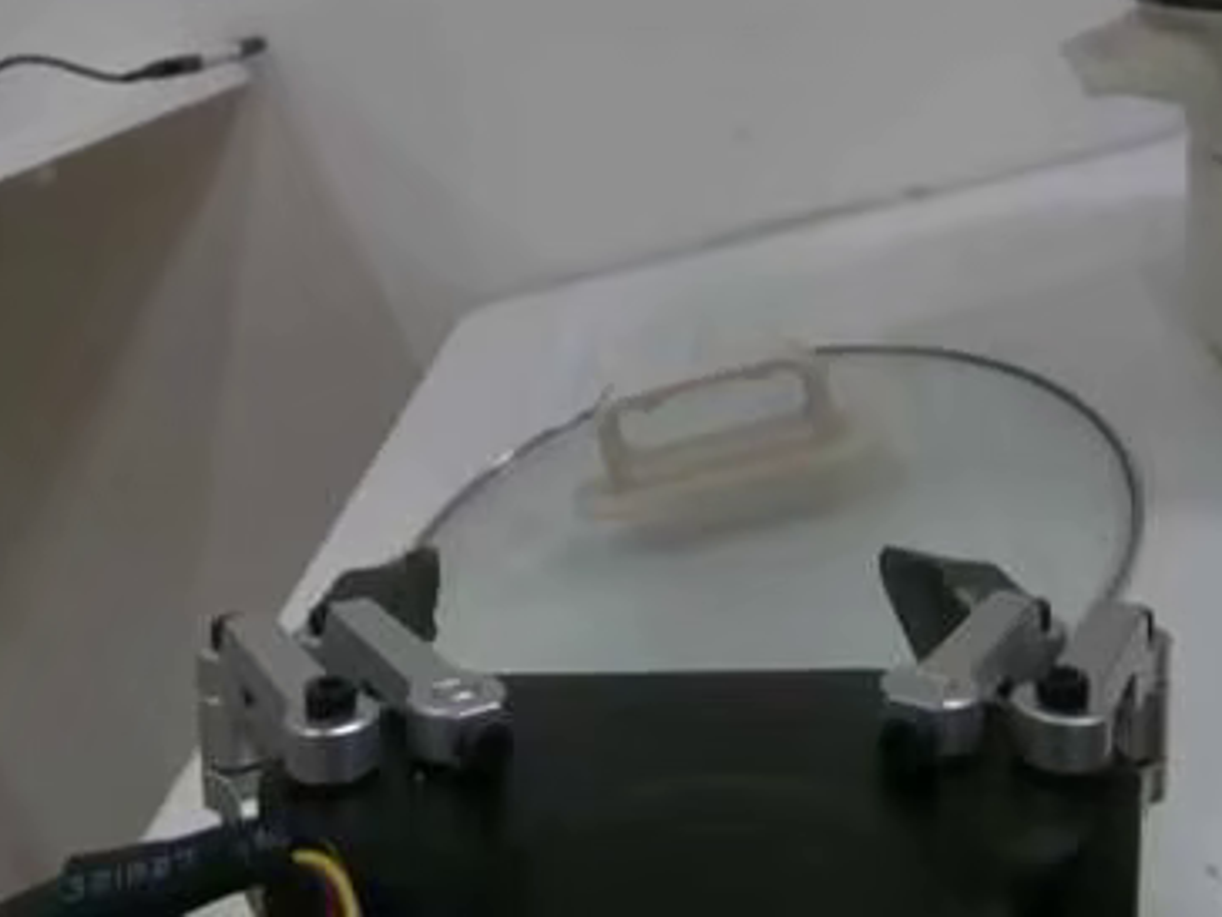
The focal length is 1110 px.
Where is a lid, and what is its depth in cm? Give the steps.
Pixel: (673, 532)
Endpoints: (441, 513), (1139, 502)
Size in the image = √((1139 - 441)² + (513 - 502)²) = 698 px
Actual size ≈ 28.5 cm
Distance = focal length · actual size / size in the image = 1110 · 28.5 / 698 = 45.3 cm
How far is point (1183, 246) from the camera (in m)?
0.541
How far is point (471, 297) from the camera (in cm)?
80.4
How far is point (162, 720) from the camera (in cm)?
98.2
